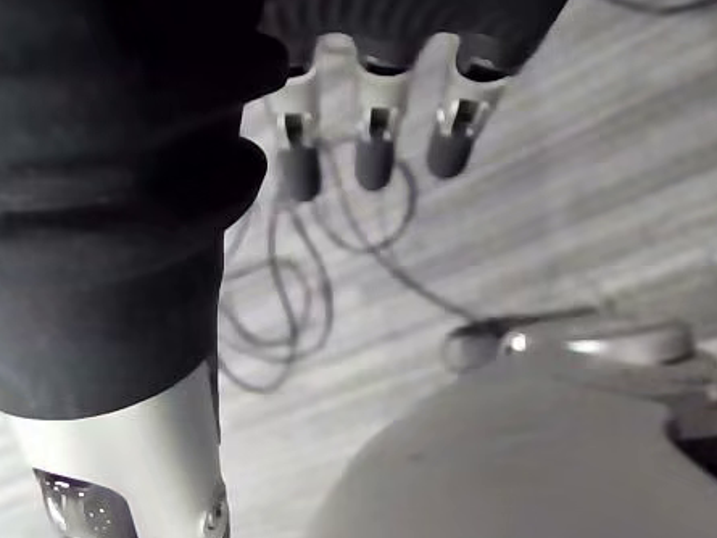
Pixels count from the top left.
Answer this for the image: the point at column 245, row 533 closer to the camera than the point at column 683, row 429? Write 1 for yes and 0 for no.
0

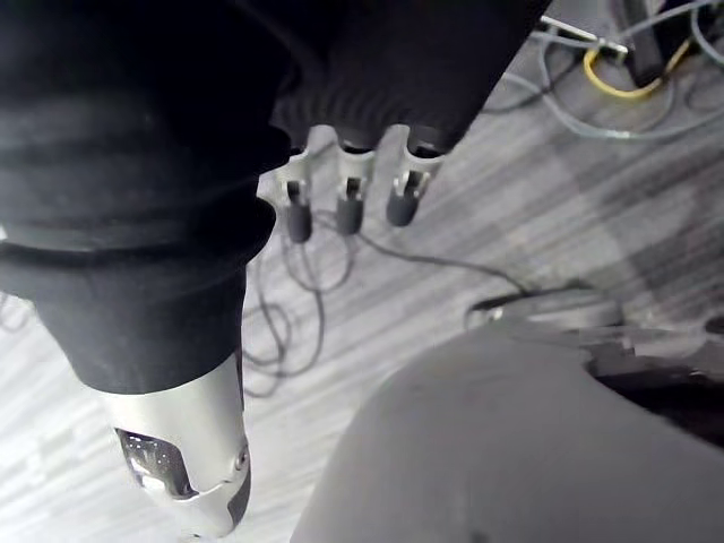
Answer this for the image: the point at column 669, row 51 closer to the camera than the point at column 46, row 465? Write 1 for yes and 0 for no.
1

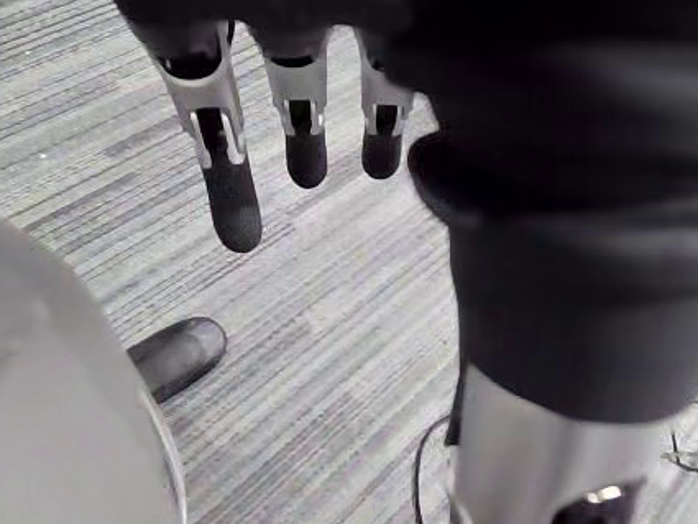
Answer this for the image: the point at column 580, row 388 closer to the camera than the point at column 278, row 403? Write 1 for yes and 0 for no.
1

